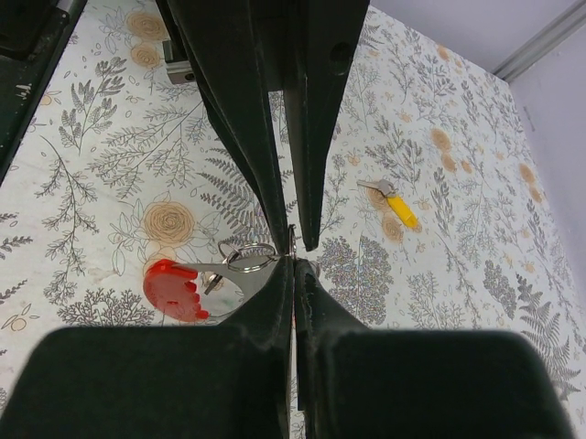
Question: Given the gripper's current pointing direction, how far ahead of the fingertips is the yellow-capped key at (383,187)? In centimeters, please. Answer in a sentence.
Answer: Along the gripper's pointing direction, the yellow-capped key at (383,187) lies ahead of the fingertips by 22.0 cm.

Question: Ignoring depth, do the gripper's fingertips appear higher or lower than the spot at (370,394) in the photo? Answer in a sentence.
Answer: In the photo, the gripper's fingertips appear higher than the spot at (370,394).

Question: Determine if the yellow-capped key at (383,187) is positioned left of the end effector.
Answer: No

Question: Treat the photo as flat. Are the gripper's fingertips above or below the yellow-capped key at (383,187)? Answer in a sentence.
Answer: The gripper's fingertips appear below the yellow-capped key at (383,187) in the photo.

